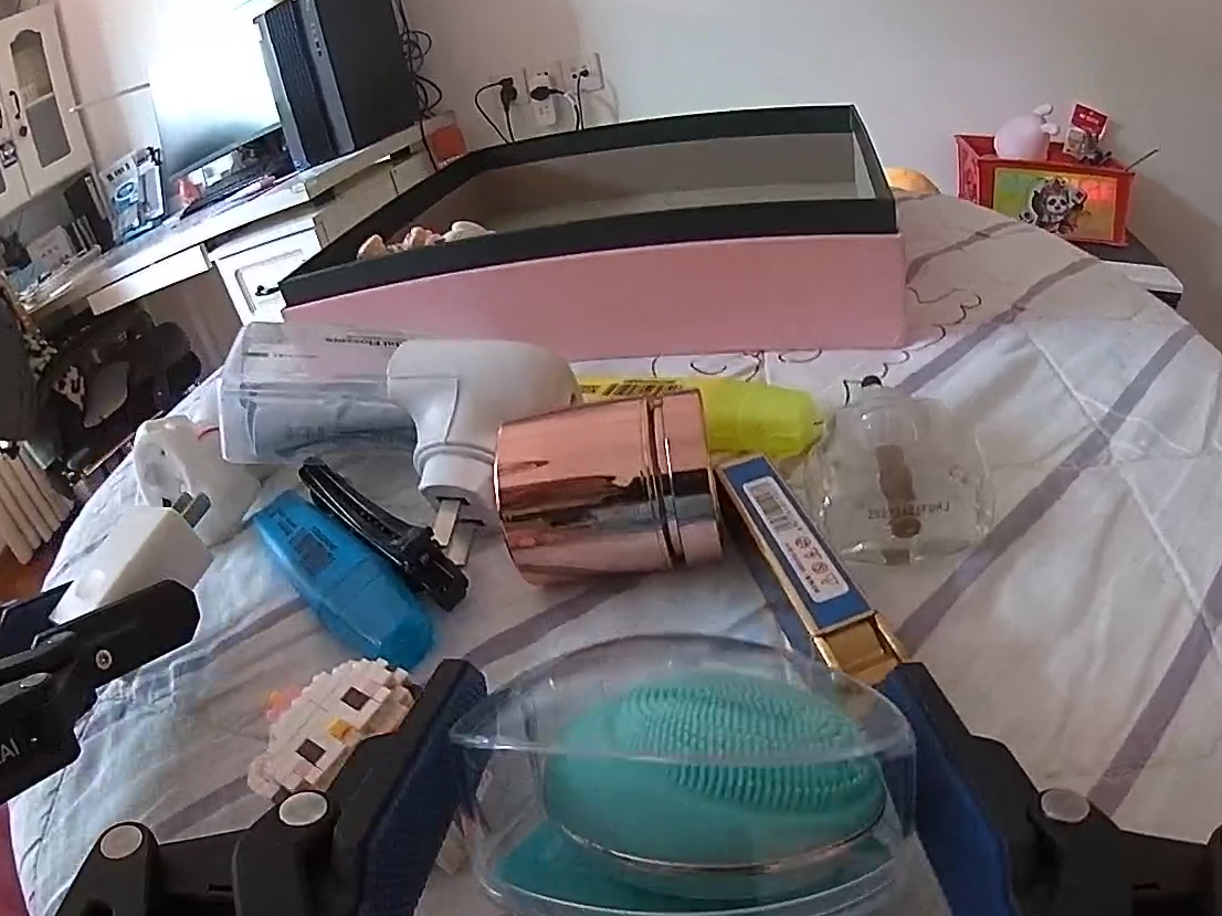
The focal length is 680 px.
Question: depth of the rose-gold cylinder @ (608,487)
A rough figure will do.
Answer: About 0.15 m.

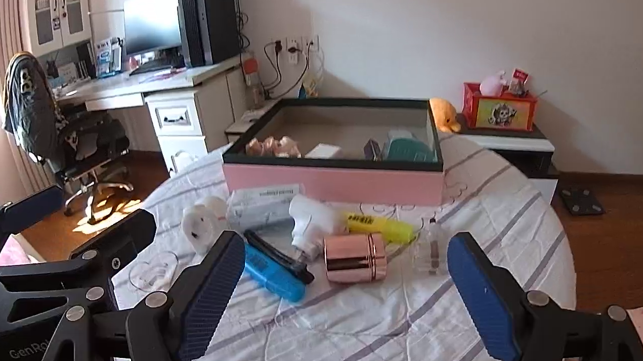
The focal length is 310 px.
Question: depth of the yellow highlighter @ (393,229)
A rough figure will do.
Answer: About 0.31 m.

